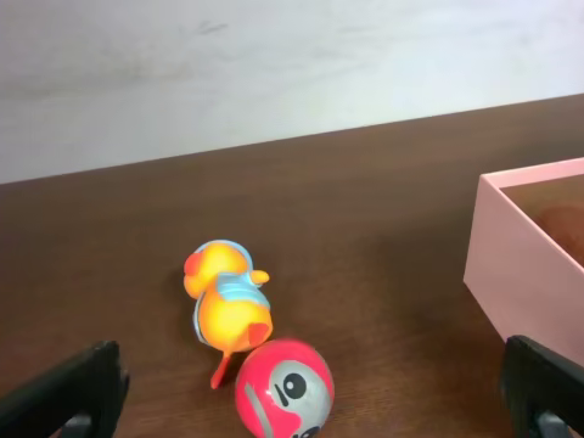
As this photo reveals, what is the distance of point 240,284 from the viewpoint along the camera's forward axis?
0.954ft

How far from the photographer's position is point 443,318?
29.5 centimetres

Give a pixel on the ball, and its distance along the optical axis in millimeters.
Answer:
(282, 388), 213 millimeters

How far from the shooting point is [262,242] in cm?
40.7

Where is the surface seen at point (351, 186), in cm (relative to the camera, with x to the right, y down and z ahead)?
(7.2, -3.9, 47.5)

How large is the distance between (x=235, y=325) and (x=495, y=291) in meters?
0.185

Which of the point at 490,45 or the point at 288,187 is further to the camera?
the point at 490,45

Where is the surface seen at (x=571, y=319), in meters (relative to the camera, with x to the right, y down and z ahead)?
(0.150, 0.054, 0.201)

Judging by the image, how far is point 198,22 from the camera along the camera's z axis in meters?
0.534

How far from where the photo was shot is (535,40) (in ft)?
1.900

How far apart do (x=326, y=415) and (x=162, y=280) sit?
22.1cm

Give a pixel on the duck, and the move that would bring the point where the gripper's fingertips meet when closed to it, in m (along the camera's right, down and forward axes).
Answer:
[225,303], offset (-0.051, 0.025, 0.182)

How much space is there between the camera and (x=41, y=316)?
36.3 centimetres

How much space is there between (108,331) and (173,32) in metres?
0.398

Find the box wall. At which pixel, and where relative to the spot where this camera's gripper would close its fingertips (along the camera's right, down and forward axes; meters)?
(559, 286), offset (0.142, 0.003, 0.112)

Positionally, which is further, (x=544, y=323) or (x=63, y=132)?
(x=63, y=132)

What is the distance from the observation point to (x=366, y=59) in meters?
0.576

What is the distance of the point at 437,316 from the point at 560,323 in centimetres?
9.7

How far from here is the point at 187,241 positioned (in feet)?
1.403
